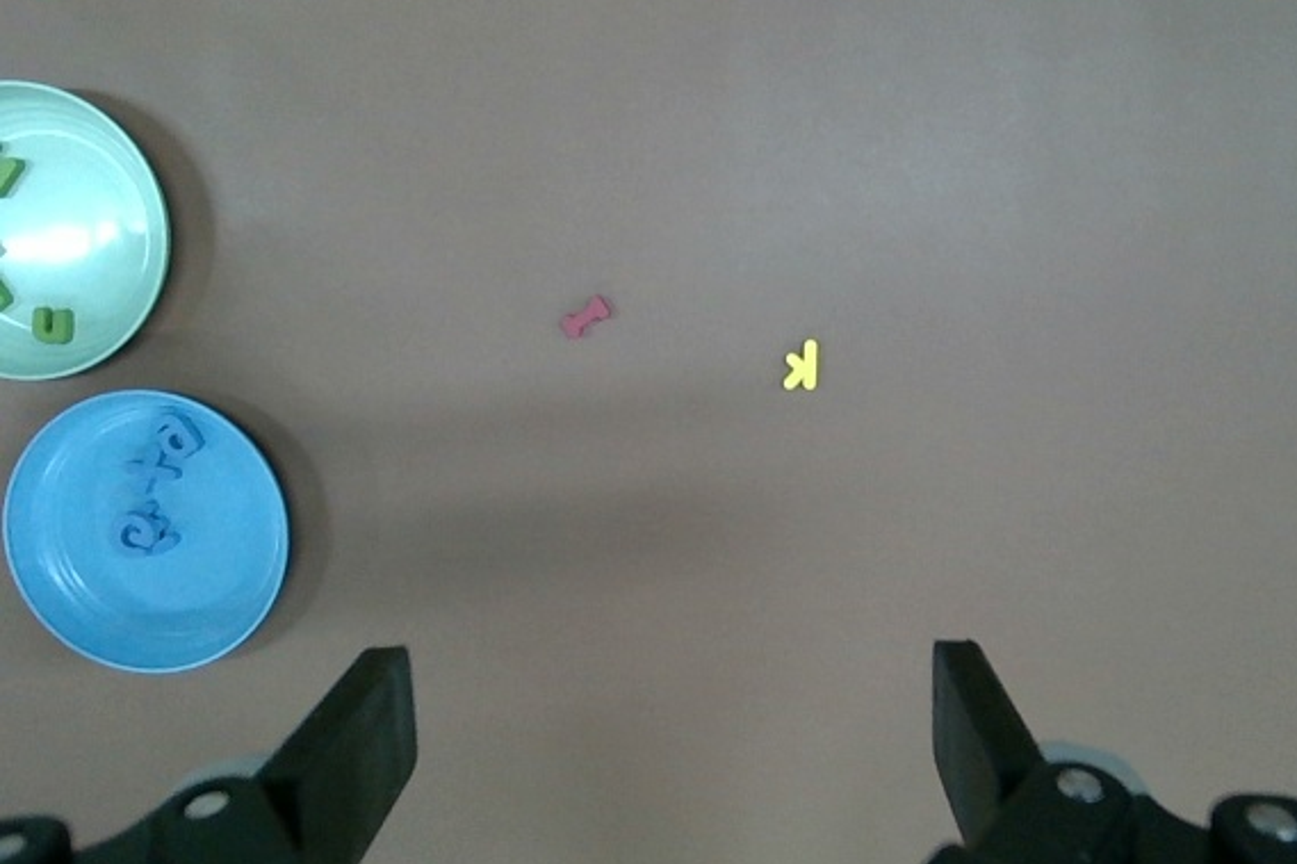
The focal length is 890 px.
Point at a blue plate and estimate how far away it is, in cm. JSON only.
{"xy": [144, 507], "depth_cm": 61.4}
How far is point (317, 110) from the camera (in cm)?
59.6
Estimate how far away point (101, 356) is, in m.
0.591
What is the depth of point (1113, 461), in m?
0.601
